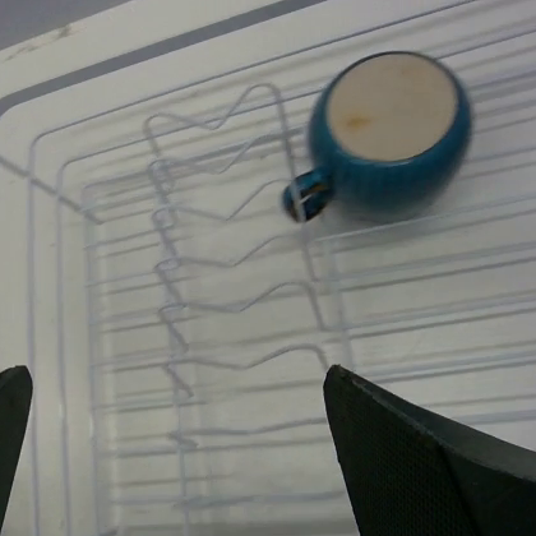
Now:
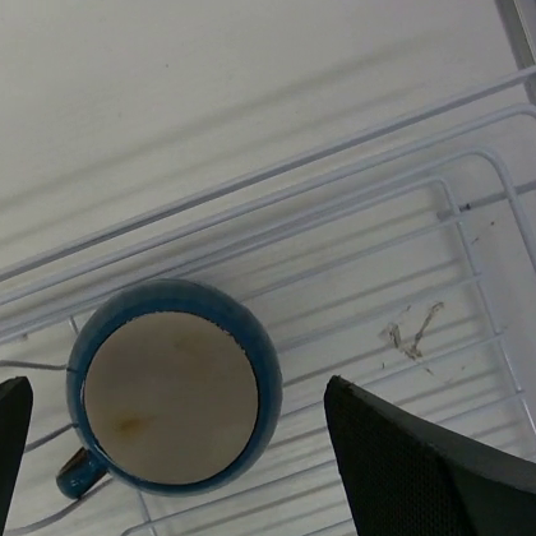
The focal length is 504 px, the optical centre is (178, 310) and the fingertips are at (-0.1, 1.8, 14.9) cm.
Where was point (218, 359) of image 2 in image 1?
[426, 80]
